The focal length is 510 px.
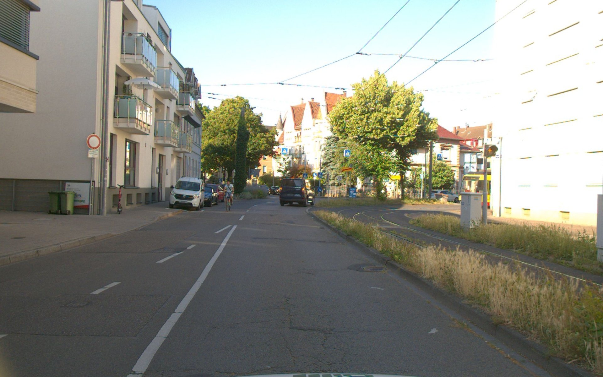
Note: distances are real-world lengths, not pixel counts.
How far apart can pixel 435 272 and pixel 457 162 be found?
70.9 meters

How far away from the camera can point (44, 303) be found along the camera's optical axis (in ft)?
22.0

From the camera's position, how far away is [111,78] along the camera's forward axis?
2283 cm

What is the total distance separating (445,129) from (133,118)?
6049cm

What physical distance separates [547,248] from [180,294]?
352 inches

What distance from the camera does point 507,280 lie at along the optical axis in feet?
20.1

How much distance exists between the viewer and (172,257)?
10752mm

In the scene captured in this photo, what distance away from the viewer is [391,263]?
33.2ft

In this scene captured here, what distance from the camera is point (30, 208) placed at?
22038 millimetres

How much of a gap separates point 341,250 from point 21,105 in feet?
33.3

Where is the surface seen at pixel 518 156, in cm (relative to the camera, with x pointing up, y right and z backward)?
(156, 1206, -2881)

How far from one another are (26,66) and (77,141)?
6.26 m

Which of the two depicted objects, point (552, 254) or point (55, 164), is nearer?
point (552, 254)

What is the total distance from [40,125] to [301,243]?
14.4m

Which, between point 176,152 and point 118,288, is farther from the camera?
point 176,152

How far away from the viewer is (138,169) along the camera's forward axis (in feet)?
92.8

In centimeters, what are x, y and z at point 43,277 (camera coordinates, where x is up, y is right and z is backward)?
(-146, -435, -841)

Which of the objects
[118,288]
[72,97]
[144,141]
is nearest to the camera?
[118,288]

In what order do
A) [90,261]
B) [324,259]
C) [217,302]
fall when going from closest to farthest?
[217,302] → [90,261] → [324,259]

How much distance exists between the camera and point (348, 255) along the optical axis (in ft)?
38.9

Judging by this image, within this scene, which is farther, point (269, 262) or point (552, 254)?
point (552, 254)

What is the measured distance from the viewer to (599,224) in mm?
10657

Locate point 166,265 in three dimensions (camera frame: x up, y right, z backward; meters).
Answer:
(-1.48, -2.72, -9.84)
